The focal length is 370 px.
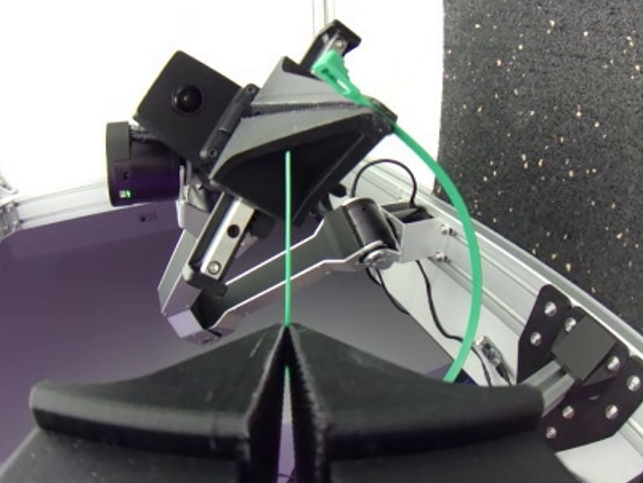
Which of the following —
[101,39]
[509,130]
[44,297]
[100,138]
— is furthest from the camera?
[44,297]

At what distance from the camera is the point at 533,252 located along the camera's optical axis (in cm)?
34.9

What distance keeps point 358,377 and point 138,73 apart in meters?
0.73

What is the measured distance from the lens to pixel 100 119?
60.2 centimetres

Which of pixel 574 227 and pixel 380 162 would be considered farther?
pixel 380 162

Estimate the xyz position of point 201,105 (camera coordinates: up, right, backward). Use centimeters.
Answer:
(7.2, -6.2, -17.5)

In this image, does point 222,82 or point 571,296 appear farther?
point 571,296

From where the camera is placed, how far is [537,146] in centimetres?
31.6

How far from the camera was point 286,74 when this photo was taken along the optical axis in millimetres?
146

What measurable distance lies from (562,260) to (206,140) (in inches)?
13.48

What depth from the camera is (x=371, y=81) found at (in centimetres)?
59.9

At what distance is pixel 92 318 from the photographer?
126.6 cm

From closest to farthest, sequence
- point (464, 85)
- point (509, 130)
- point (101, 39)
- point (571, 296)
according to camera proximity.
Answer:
point (571, 296), point (509, 130), point (464, 85), point (101, 39)

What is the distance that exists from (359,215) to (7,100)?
0.72 m

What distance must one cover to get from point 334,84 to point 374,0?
55.4cm

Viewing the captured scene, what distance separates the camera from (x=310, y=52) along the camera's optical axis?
0.19 meters

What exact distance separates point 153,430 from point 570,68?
37.8 centimetres

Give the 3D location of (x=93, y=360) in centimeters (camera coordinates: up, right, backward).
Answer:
(-43.9, -81.6, -108.6)

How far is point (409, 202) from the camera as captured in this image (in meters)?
0.49

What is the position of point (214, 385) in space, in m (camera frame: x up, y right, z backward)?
(-0.023, -0.017, -0.053)

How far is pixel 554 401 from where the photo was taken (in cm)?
22.7

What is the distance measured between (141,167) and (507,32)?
37.4cm

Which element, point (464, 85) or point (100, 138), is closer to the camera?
point (464, 85)
